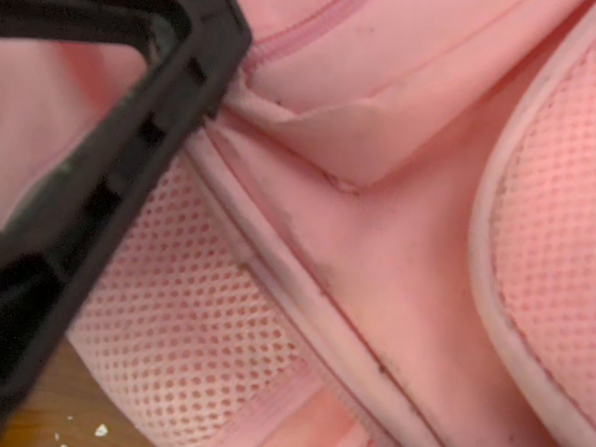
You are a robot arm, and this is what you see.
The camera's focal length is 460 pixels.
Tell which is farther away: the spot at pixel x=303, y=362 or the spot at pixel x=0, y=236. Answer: The spot at pixel x=303, y=362.
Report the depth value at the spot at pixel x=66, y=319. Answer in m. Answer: ~0.067 metres.
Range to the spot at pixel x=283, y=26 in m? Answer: ~0.111 metres.
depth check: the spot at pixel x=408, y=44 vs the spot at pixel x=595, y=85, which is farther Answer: The spot at pixel x=408, y=44.
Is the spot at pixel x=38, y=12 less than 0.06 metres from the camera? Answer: No.
